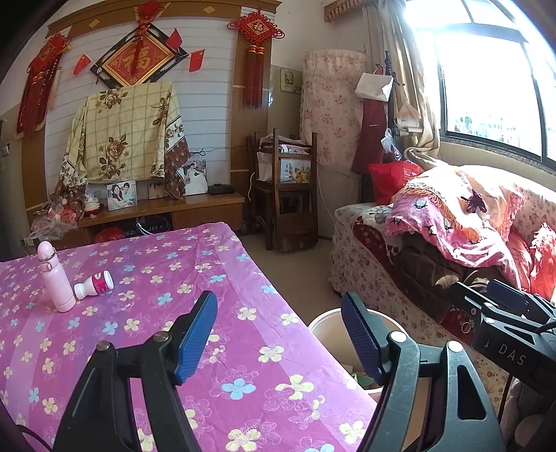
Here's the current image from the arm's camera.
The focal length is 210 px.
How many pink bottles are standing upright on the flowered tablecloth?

Just one

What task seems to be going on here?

Unclear, perhaps handling items on a table

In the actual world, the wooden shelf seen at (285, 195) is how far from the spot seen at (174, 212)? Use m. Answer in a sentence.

A string stretched from the wooden shelf seen at (285, 195) to the spot seen at (174, 212) would measure 0.823m.

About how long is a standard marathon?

A standard marathon is about 42 kilometres, or a little over 26 miles.

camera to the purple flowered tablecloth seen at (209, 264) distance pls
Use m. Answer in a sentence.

The purple flowered tablecloth seen at (209, 264) has a depth from the camera of 0.559m.

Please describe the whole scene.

This is a lived-in room with a large table in front, covered by a purple flowered cloth with a couple of pink items on it. Behind it are a wooden ledge with framed photos, red hanging decorations and a patterned cloth draped in front of the wall. On the right, bedding and clothes are piled up near a bright window, and black gripper parts show along the bottom of the view.

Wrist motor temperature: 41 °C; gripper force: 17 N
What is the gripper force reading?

17 N

